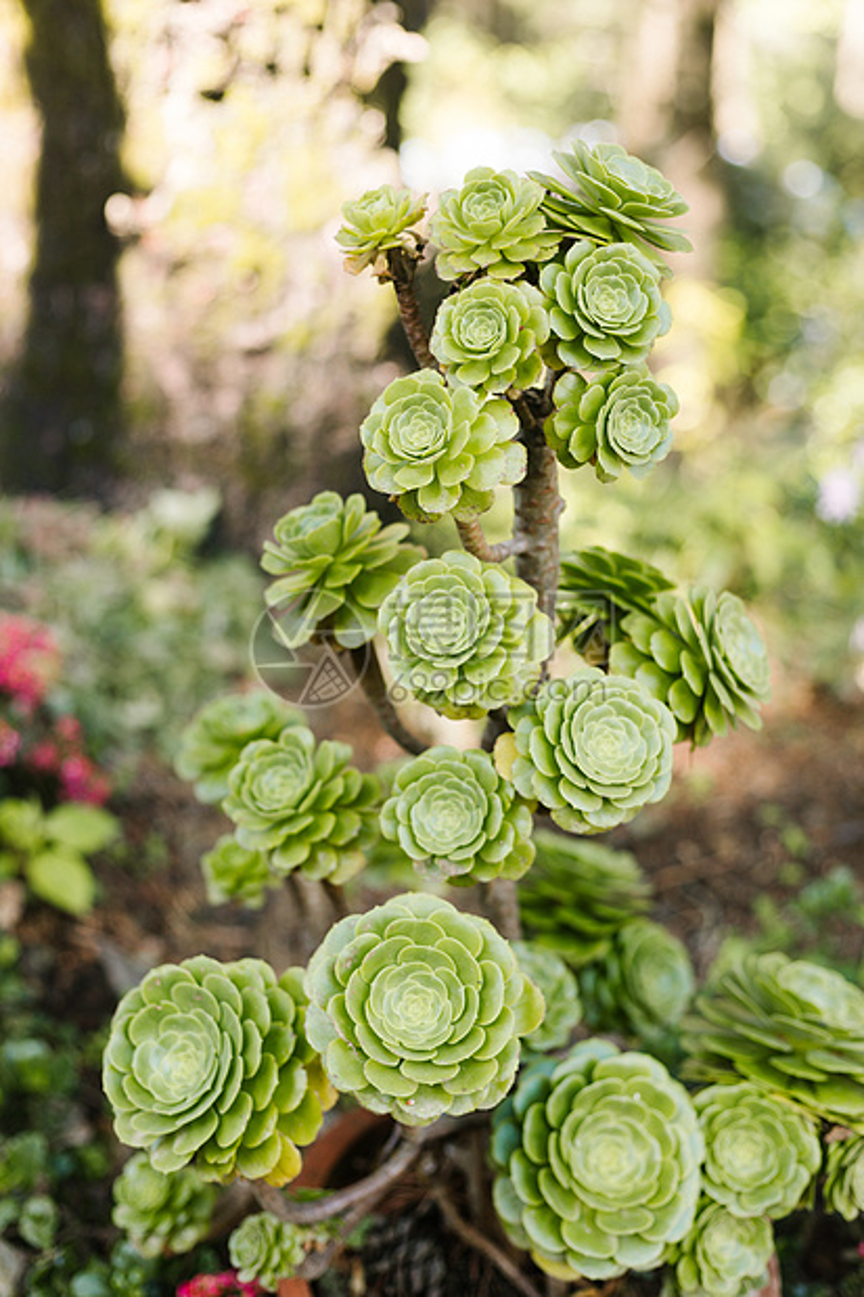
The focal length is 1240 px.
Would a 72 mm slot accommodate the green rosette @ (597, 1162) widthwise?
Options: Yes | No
No
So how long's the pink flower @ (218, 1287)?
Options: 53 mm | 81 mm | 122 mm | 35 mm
53 mm
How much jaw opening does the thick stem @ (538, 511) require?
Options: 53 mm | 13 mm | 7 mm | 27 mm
27 mm
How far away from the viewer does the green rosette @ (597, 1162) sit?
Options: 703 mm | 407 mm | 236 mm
703 mm
